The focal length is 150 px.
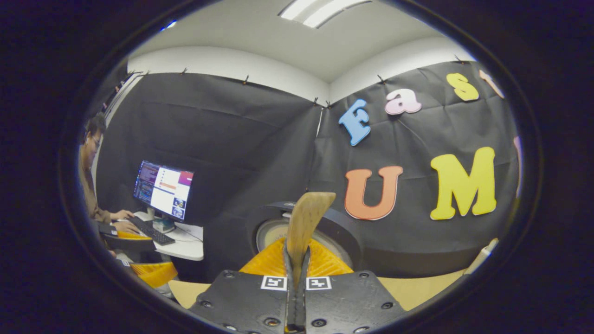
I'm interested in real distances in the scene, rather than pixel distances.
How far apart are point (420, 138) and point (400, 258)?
0.663m

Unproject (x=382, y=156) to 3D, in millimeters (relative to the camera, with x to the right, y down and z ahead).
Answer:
(479, -148, 732)

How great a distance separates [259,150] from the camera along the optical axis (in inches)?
45.78

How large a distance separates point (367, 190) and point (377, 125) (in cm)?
47.2

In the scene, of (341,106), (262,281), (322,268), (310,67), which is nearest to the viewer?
(262,281)

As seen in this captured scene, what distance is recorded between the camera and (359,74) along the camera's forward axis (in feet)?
5.479

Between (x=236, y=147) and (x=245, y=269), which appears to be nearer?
(x=245, y=269)

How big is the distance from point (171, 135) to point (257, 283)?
1346 millimetres

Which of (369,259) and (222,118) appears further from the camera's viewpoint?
(222,118)

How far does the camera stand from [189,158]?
0.984 metres

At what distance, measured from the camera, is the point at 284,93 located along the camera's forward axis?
4.173ft

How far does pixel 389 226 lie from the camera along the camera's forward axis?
582 millimetres

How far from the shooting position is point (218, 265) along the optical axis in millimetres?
921

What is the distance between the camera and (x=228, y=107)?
3.610ft

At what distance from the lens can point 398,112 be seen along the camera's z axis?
0.668 meters

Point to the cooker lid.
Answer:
(283, 225)

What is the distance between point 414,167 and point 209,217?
4.469ft

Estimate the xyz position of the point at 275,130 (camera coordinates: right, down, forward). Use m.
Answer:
(-0.159, -0.480, 1.218)
